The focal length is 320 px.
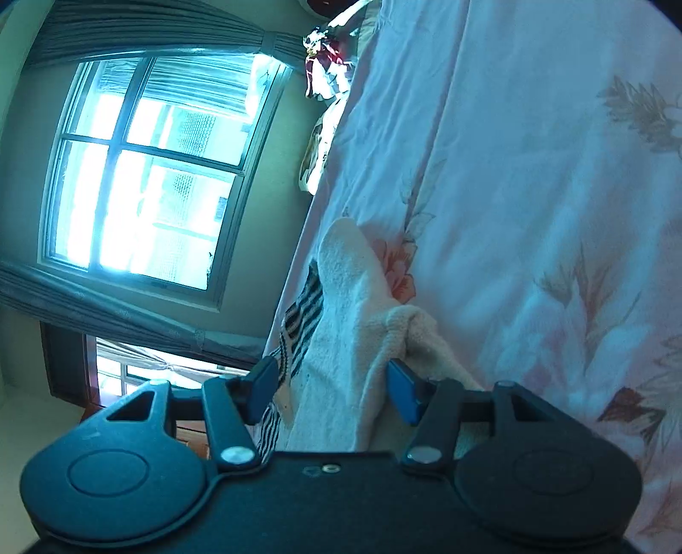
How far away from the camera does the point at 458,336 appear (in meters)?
0.129

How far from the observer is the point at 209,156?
1753 millimetres

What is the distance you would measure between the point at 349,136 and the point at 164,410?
36.7 cm

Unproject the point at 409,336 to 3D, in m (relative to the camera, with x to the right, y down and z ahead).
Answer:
(0.033, 0.020, 0.135)

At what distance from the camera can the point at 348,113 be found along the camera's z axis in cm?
37.2

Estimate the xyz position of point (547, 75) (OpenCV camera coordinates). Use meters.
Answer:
(0.095, -0.096, 0.092)

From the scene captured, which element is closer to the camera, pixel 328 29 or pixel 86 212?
pixel 328 29

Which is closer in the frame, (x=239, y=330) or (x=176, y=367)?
(x=239, y=330)

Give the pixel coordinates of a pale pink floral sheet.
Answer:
[533,179]

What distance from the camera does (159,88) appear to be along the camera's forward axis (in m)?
1.477

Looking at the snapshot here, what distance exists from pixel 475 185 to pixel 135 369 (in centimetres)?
463.0

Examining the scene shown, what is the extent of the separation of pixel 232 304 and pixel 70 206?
1367 millimetres

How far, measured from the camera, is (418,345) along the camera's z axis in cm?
13.1

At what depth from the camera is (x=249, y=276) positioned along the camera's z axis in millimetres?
1917

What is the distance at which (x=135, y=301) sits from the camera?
1.776 metres

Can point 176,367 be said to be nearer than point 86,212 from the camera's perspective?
No

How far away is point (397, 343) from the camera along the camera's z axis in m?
0.135

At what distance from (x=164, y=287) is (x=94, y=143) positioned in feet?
3.644

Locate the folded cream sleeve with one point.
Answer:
(353, 324)
